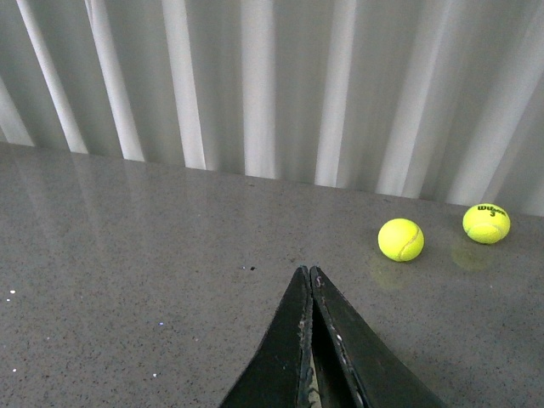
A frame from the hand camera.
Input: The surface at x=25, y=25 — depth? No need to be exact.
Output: 670 millimeters.
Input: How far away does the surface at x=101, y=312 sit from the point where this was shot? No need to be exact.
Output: 434 millimeters.
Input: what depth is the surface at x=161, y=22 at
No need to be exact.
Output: 613 millimeters.
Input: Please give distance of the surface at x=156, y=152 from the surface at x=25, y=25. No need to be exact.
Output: 345 millimeters.
